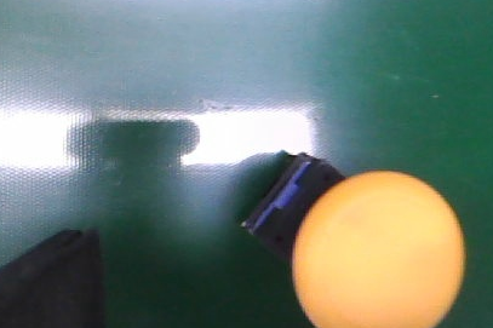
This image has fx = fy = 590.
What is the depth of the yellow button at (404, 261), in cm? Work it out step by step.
Real span ≈ 4.3 cm
Edge pixels: (292, 261), (465, 261)
Span in the image = 465 - 292 = 173 px
Distance from the camera = focal length × real span / span in the image = 590 × 4.3 / 173 = 14.7 cm
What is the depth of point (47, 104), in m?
0.177
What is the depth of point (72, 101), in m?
0.178
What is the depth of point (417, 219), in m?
0.143
